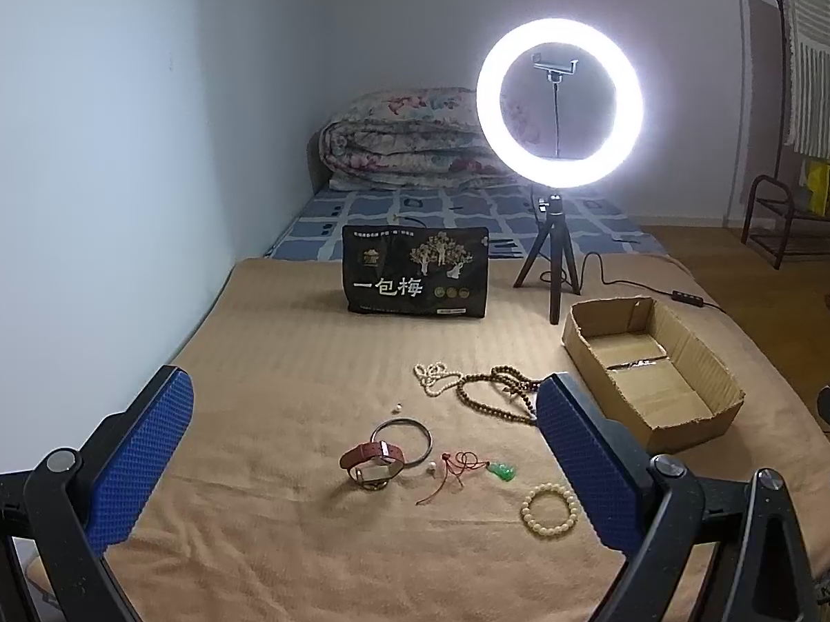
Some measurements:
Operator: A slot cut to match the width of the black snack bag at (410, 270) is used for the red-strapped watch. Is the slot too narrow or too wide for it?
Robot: Too wide.
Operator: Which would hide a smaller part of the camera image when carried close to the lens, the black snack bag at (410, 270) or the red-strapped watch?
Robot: The red-strapped watch.
